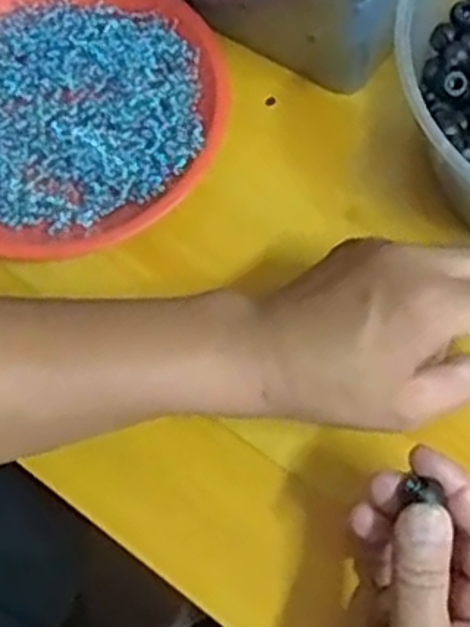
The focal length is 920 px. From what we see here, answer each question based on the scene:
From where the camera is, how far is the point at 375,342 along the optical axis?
392mm

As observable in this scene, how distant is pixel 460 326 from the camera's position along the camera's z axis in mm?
402

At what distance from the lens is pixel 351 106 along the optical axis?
22.03 inches

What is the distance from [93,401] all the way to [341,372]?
0.354ft

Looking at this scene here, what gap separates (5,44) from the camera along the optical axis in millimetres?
567

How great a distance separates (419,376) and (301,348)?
60 millimetres

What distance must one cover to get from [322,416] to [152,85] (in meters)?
0.246

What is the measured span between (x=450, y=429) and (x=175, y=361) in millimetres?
160

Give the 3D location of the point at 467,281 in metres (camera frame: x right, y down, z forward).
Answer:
(0.105, -0.015, 0.407)

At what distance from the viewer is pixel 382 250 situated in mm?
412

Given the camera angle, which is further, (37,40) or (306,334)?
(37,40)

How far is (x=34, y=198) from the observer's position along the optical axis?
53.5 centimetres

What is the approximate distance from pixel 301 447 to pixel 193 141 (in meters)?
0.182

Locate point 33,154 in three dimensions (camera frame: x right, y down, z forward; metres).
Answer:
(-0.118, -0.094, 0.544)

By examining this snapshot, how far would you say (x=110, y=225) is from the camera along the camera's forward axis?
0.518 m

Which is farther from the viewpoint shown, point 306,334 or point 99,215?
point 99,215

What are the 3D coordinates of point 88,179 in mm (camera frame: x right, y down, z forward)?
(-84, -78, 535)

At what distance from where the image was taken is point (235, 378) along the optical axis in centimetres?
40.9

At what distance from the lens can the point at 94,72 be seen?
55.9 centimetres

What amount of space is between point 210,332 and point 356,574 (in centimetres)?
14.2
